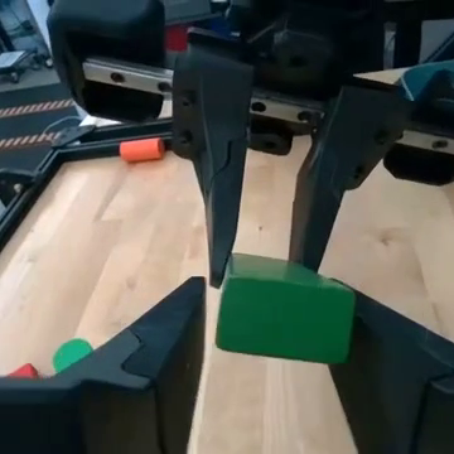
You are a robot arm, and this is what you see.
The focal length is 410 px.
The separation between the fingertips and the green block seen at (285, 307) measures 2.8 centimetres.
